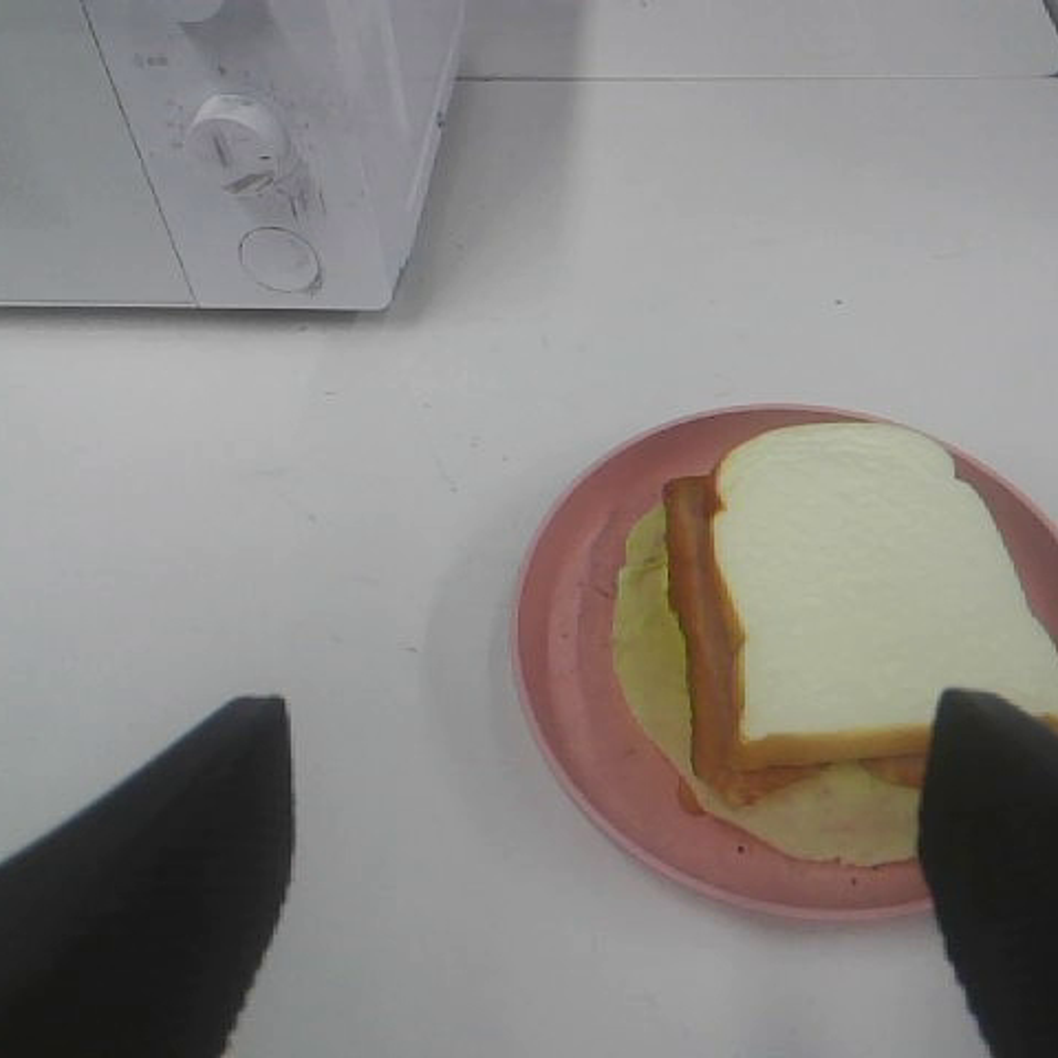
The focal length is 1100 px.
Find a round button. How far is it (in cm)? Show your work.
Location: (278, 258)
Endpoints: (241, 260), (318, 260)
Size in pixels = 318 - 241 = 77 px
Actual size ≈ 3.5 cm
Distance from the camera = focal length * actual size / size in pixels = 1100 * 3.5 / 77 = 50.0 cm
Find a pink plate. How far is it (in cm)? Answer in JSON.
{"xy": [605, 761], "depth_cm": 37.5}
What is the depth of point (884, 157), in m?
0.631
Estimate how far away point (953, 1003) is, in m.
0.323
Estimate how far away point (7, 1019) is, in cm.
6.4
